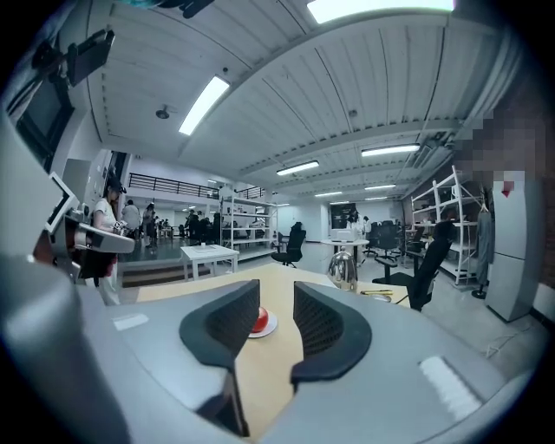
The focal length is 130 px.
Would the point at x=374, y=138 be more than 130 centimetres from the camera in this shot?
yes
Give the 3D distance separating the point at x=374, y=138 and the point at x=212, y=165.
392 centimetres
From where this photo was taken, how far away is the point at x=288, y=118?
191 centimetres
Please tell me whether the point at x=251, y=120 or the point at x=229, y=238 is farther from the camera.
the point at x=229, y=238
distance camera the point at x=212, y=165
333 centimetres
